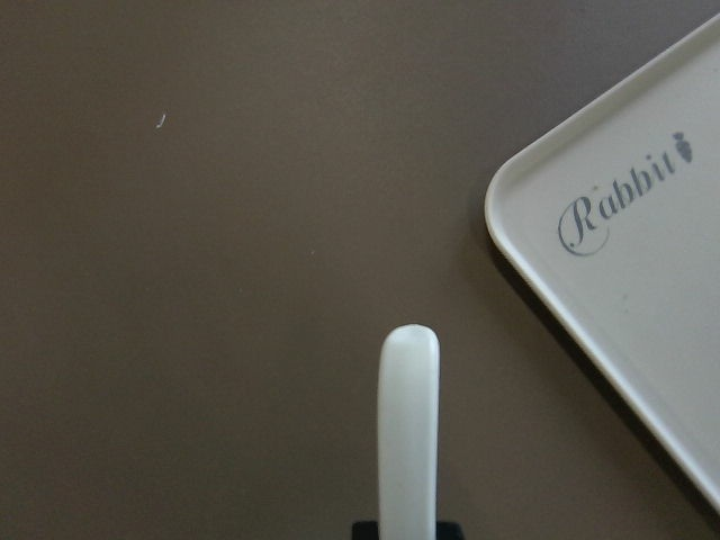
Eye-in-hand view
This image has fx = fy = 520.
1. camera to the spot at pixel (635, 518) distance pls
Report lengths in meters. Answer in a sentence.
The camera is separated from the spot at pixel (635, 518) by 0.235 meters.
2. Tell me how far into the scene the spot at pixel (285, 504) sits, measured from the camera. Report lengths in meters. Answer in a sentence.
The spot at pixel (285, 504) has a depth from the camera of 0.253 meters.
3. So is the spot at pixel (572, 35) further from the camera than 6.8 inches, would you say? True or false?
true
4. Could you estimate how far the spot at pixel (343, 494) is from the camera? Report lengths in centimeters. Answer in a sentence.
Looking through the camera, the spot at pixel (343, 494) is about 25.1 centimeters away.
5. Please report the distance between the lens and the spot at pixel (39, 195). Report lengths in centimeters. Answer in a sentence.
The z-distance from the camera to the spot at pixel (39, 195) is 30.7 centimeters.
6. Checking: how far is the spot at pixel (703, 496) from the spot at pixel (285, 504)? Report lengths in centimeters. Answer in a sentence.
In the real scene, the spot at pixel (703, 496) and the spot at pixel (285, 504) are separated by 19.3 centimeters, point to point.
